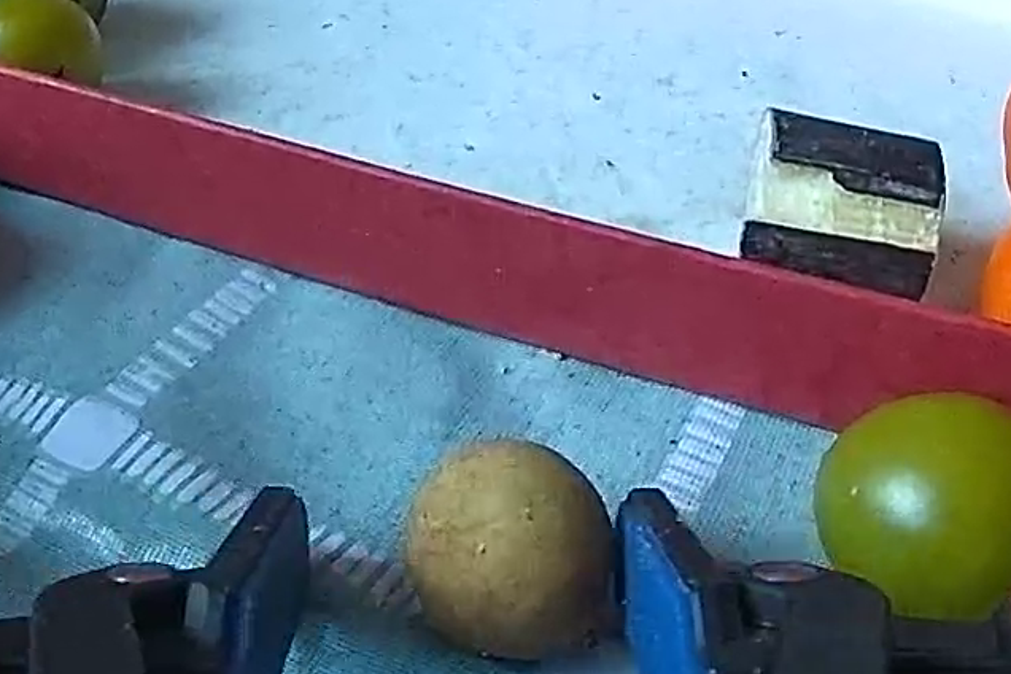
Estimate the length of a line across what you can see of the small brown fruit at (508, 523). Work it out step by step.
Actual span ≈ 3.0 cm
Opposite edges: (508, 439), (508, 660)
Span in pixels = 660 - 439 = 221 px
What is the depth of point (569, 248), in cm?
18.7
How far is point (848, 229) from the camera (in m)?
0.20
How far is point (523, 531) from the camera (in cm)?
14.7
